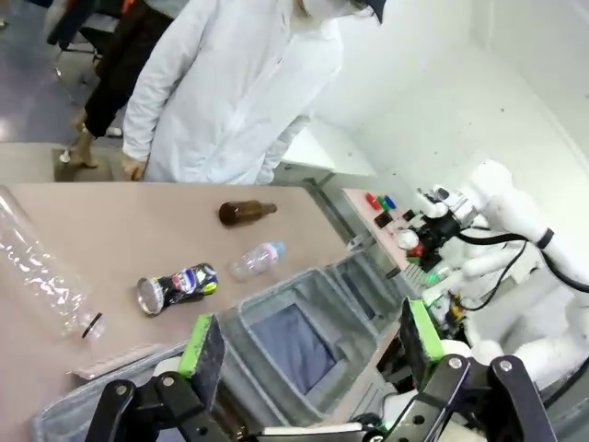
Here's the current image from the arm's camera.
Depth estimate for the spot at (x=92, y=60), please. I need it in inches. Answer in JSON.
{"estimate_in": 82.2}
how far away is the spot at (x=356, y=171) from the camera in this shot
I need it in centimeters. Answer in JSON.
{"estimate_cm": 230.4}
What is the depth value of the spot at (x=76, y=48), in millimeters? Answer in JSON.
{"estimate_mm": 1964}
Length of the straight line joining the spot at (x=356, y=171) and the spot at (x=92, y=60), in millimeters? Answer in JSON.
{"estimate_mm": 2272}
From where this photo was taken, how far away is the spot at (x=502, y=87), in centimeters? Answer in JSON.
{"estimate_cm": 263.5}
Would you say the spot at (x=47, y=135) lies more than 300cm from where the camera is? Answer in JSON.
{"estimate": false}
